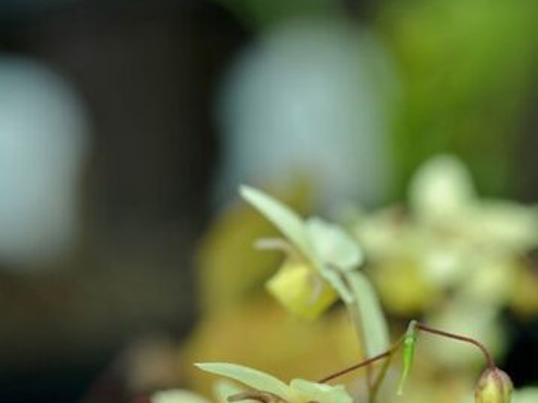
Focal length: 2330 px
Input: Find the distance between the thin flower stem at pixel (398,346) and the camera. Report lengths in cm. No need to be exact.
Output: roughly 24 centimeters
